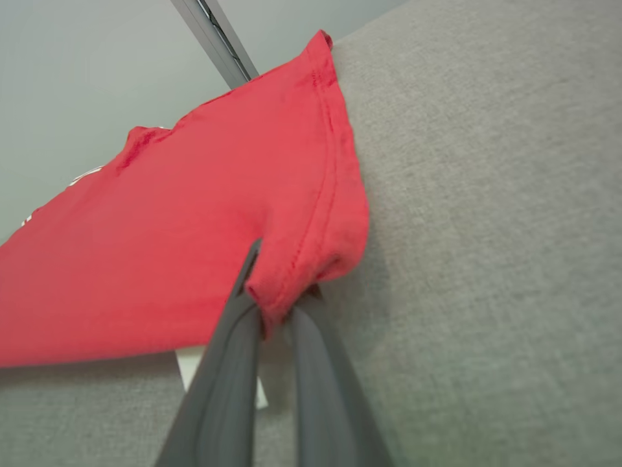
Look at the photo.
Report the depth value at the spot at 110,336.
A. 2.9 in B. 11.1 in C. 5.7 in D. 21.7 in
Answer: C
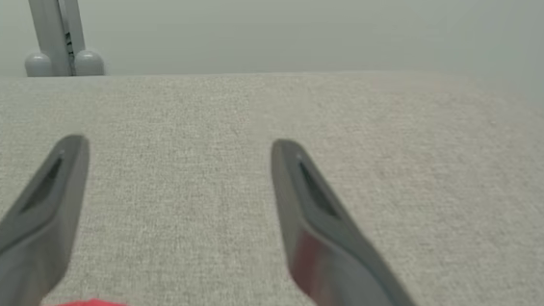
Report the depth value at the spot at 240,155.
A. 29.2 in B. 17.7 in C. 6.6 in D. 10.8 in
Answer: D
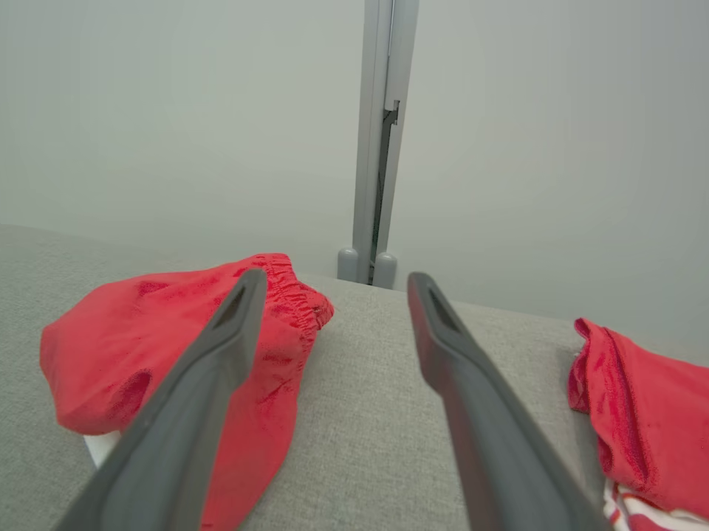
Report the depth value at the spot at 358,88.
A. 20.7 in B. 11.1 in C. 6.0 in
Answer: A
